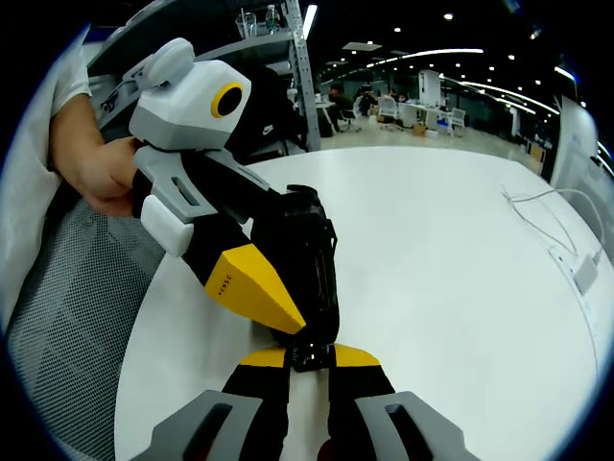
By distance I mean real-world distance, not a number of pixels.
The Euclidean distance from the spot at x=389, y=308 to the spot at x=472, y=322 measures 7.6 cm.
The estimated depth of the spot at x=389, y=308 from the camera is 14.3 cm.
Seen from the camera, of the spot at x=316, y=372 and the spot at x=480, y=184 the further one is the spot at x=480, y=184.
Looking at the spot at x=311, y=416 and the spot at x=472, y=322, what sits nearer the lens is the spot at x=311, y=416.
The spot at x=315, y=212 lies at roughly 12.7 cm from the camera.
The depth of the spot at x=393, y=339 is 12.4 cm.
